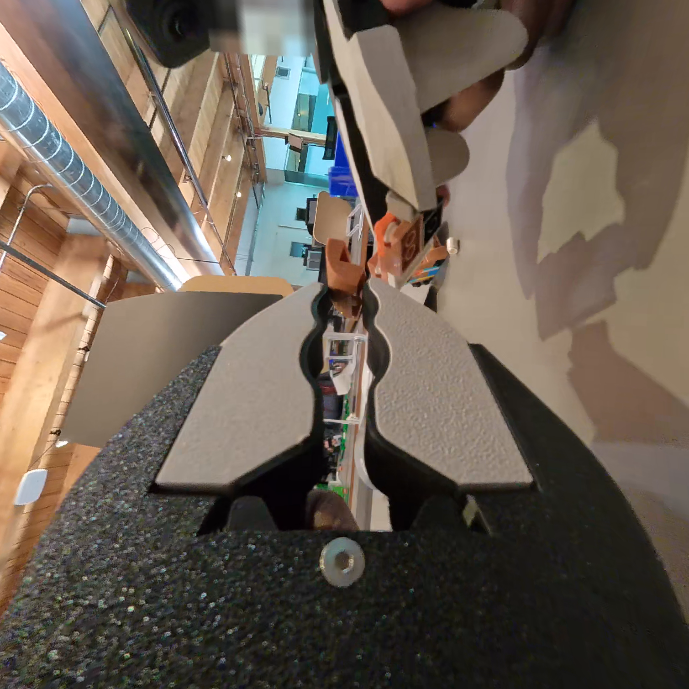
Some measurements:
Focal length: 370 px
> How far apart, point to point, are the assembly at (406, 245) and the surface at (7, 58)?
roughly 321.4 cm
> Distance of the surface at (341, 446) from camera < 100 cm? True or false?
false
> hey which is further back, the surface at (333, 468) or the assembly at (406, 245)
the surface at (333, 468)
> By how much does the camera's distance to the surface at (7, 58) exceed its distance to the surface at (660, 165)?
roughly 192.0 cm
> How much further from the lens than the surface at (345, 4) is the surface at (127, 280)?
roughly 465.7 cm
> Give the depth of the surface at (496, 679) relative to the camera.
roughly 4.4 cm
